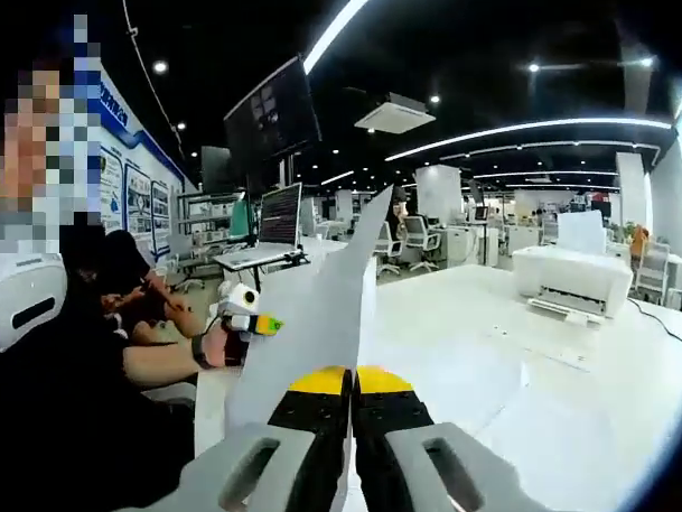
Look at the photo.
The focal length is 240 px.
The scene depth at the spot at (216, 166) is 1405 millimetres.
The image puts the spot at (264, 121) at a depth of 787 millimetres.
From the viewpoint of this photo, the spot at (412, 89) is 2545 millimetres away.
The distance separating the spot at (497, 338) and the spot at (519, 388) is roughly 165 millimetres.
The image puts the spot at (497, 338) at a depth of 392 millimetres.
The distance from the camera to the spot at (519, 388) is 239 millimetres.
